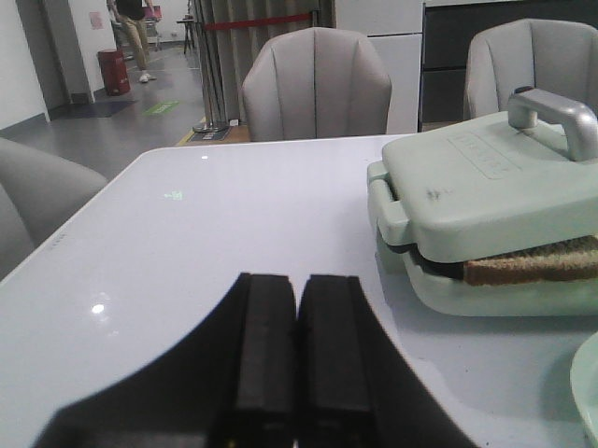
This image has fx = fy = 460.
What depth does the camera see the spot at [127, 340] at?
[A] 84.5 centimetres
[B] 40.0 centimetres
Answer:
[B] 40.0 centimetres
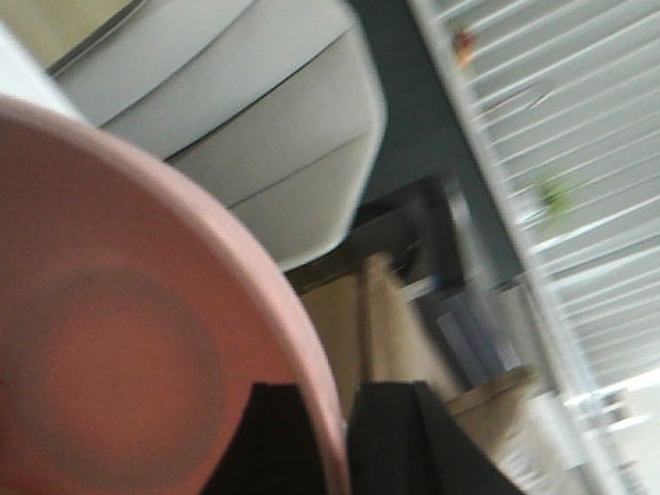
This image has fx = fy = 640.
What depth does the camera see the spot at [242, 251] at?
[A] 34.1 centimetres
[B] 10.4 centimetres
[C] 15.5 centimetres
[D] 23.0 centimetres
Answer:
[B] 10.4 centimetres
